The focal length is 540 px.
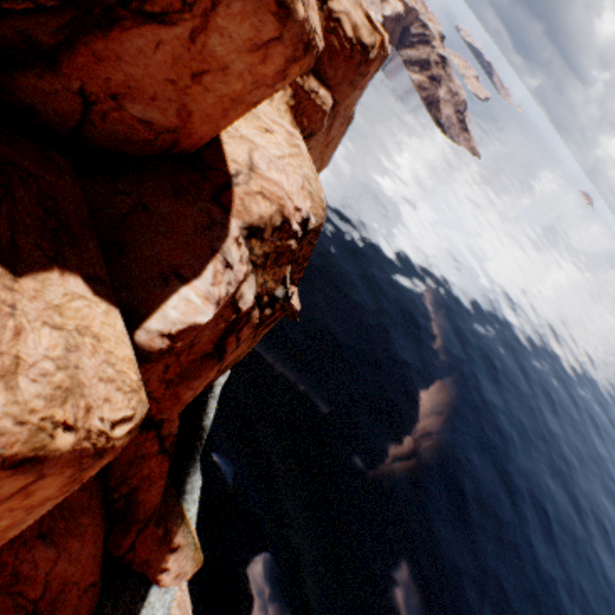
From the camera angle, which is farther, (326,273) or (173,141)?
(326,273)

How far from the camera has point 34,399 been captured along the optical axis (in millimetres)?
13196

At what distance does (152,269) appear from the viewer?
19863 mm

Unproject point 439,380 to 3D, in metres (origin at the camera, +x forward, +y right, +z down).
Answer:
(65.47, 15.45, 8.22)

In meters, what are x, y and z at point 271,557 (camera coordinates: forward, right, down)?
(35.82, -2.38, 15.54)

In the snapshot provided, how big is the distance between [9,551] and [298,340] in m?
31.0

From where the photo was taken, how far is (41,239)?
13.9 meters

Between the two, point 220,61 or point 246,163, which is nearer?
point 220,61

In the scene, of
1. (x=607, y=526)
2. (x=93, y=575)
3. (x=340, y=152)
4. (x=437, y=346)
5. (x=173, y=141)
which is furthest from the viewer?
(x=607, y=526)

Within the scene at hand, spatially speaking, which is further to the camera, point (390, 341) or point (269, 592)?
point (390, 341)

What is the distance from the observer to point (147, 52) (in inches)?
652

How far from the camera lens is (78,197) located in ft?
52.9

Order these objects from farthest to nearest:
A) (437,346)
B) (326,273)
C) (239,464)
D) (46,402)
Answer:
(437,346) > (326,273) > (239,464) > (46,402)

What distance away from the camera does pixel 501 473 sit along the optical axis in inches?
2616

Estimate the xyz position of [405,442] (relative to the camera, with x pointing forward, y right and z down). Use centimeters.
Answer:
(5378, 933, 1265)

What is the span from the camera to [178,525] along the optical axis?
30.0 meters

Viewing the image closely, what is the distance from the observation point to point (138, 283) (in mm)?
19433

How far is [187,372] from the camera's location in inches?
913

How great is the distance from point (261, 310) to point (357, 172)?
56397 mm

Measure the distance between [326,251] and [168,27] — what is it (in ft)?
144

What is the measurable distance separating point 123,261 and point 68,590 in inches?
531

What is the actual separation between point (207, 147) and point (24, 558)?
17.7m

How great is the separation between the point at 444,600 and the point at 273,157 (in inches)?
1573
